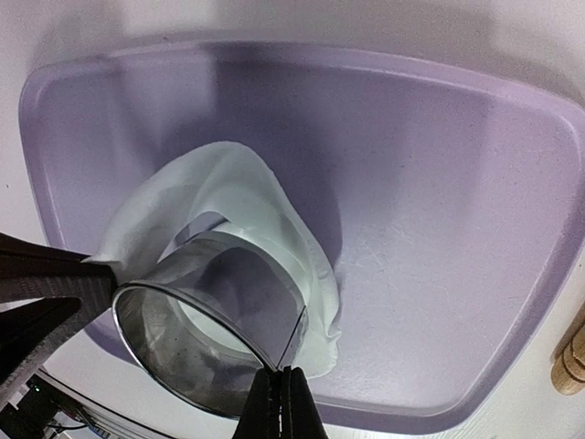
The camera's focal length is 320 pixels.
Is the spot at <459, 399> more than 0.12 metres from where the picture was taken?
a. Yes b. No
a. Yes
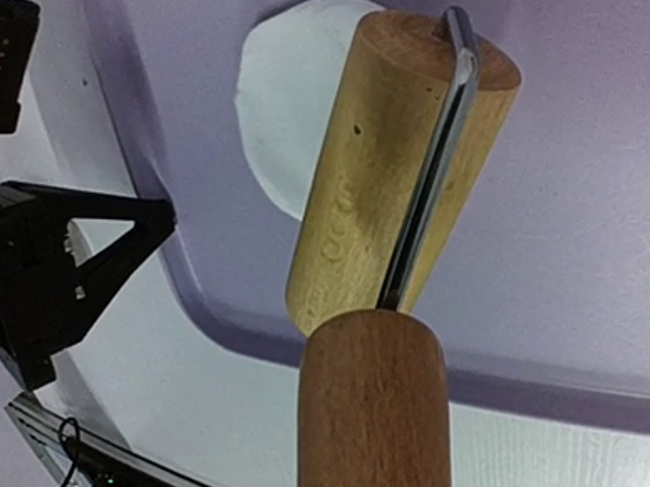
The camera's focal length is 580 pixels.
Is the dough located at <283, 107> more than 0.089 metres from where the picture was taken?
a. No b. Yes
b. Yes
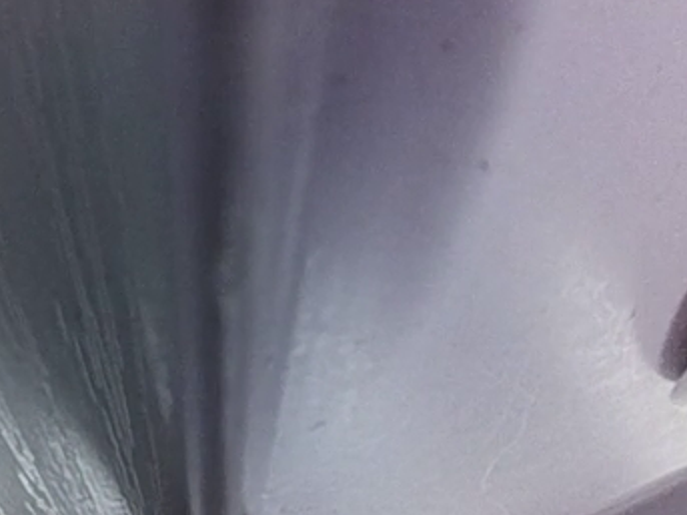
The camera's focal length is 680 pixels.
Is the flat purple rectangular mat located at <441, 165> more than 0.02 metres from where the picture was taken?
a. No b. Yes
b. Yes
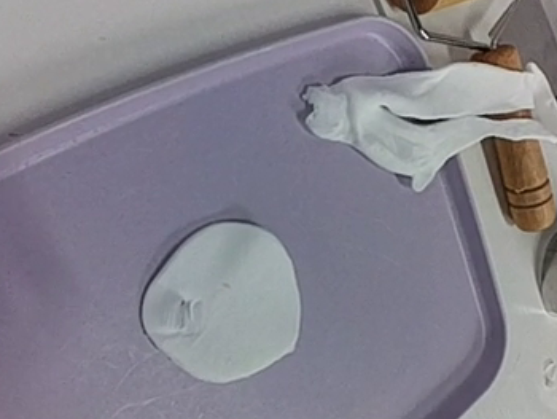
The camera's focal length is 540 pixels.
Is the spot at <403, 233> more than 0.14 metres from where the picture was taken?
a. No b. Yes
b. Yes
